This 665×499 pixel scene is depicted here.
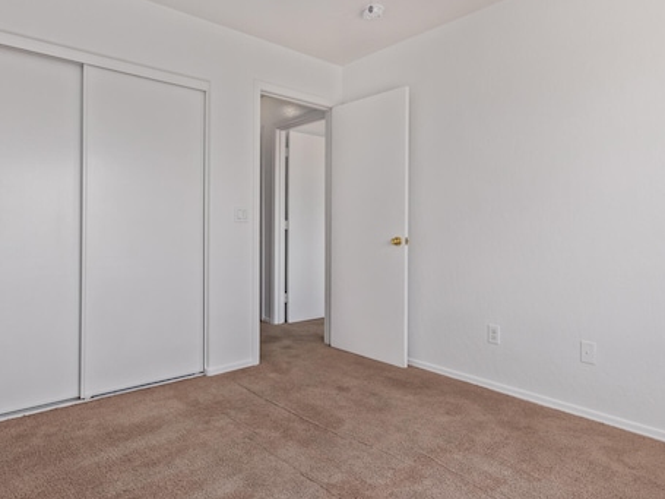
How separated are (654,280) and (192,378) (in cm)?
277

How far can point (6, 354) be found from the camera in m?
2.34

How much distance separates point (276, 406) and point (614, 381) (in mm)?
1831

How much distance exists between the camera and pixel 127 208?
2.73 m

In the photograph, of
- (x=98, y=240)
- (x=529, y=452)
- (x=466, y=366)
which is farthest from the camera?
(x=466, y=366)

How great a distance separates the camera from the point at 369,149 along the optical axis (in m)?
3.56

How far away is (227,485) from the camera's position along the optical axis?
1.81 metres

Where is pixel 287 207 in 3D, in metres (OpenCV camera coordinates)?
(-0.49, -0.45, 4.64)

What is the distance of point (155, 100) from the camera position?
282cm

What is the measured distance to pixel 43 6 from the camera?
231cm

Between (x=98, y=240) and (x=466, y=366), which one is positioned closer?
(x=98, y=240)

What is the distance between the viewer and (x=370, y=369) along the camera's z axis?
335 cm

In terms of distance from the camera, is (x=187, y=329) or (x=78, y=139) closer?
(x=78, y=139)

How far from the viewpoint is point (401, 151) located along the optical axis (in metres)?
3.35

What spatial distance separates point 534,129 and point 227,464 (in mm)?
2482

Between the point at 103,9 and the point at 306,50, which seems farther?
the point at 306,50

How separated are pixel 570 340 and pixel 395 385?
108 centimetres

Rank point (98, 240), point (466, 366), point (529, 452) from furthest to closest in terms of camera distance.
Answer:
point (466, 366) → point (98, 240) → point (529, 452)

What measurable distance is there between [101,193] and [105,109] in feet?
1.71

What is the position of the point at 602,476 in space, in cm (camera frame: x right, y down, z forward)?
(113, 95, 200)

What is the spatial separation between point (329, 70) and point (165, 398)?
288 cm

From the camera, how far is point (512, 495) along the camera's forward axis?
5.99ft

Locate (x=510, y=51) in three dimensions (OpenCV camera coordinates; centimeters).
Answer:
(111, -124, 283)
